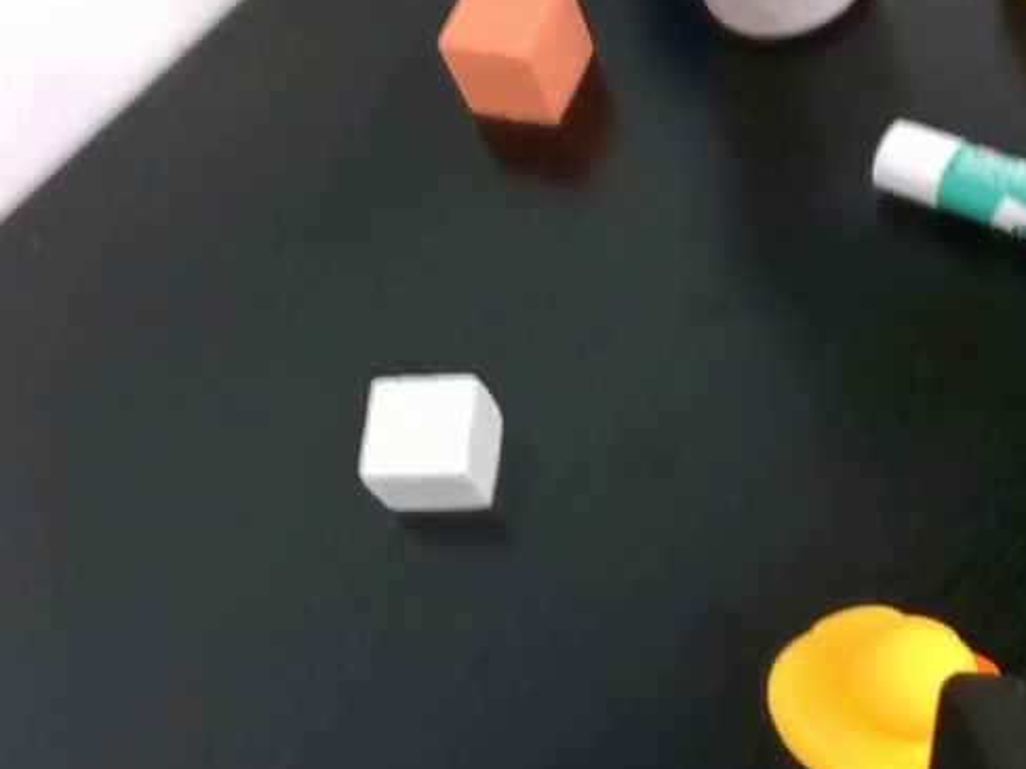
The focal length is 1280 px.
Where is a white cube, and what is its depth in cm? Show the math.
Position in the image: (435, 426)
Opposite edges: (363, 443), (500, 443)
Size in pixels = 500 − 363 = 137 px
Physical size ≈ 4.3 cm
Distance = focal length × physical size ÷ size in pixels = 1280 × 4.3 ÷ 137 = 40.2 cm
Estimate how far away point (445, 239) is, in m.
0.461
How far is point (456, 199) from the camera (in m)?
0.468
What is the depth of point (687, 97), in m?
0.458
